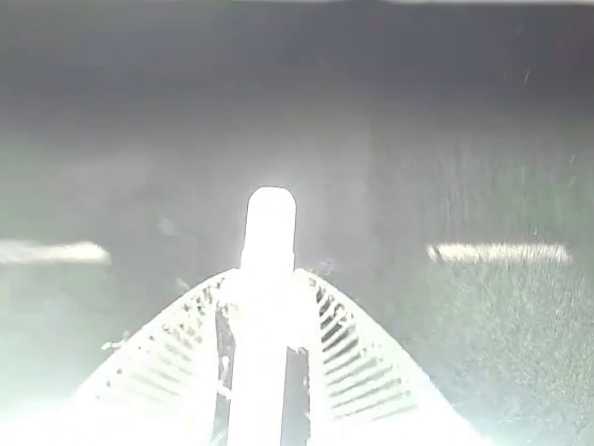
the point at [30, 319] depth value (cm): 27
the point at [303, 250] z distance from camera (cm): 28
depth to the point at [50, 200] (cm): 29
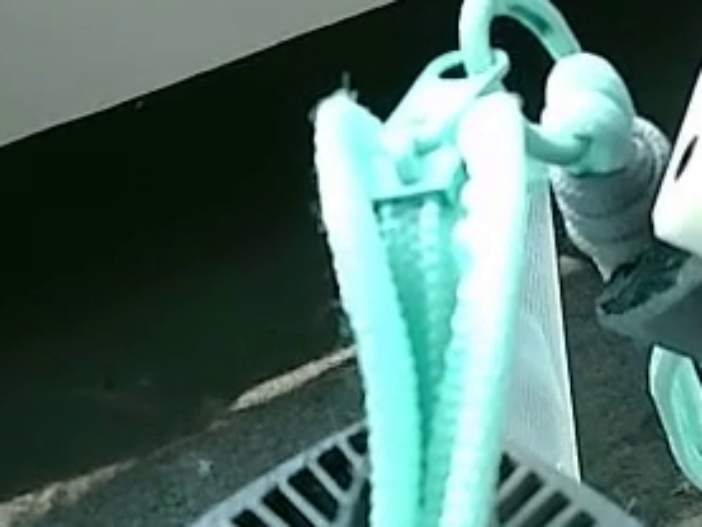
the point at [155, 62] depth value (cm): 42
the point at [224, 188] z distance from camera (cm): 53
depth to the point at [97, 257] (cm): 53
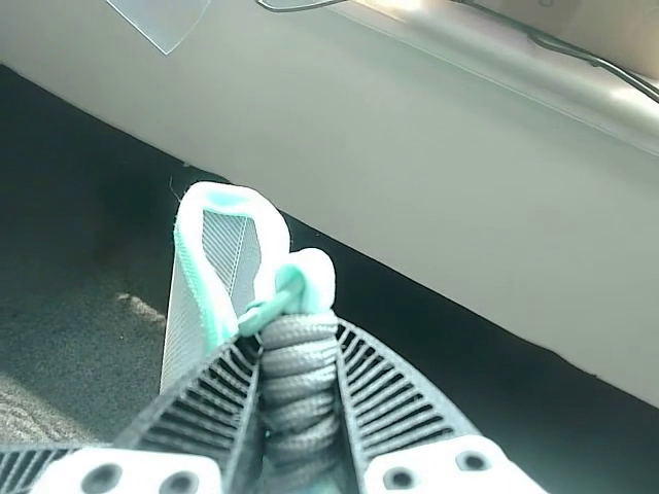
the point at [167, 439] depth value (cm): 8
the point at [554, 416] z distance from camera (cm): 45
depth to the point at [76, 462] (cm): 7
